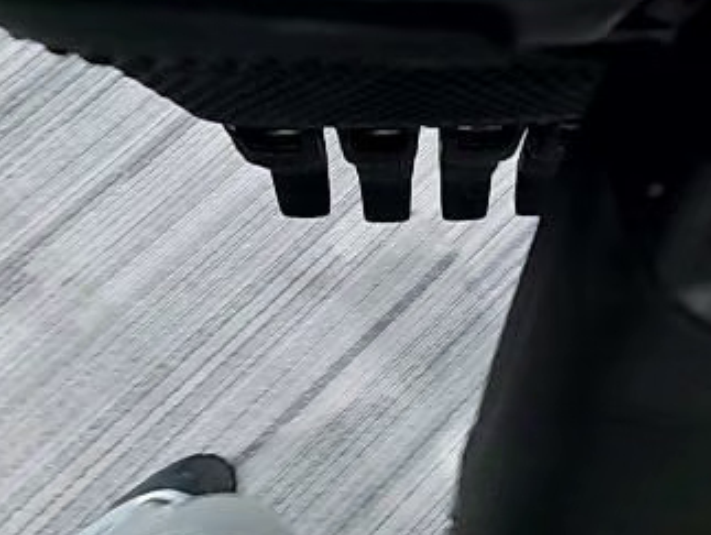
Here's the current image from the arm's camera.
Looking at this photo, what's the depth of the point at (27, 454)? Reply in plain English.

From where the picture was taken, the point at (27, 454) is about 23.6in away.

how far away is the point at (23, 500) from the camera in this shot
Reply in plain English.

The point at (23, 500) lies at roughly 23.3in from the camera.

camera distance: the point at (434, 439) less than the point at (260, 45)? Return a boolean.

false

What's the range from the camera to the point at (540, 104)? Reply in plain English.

The estimated depth of the point at (540, 104) from the camera is 3.0in.

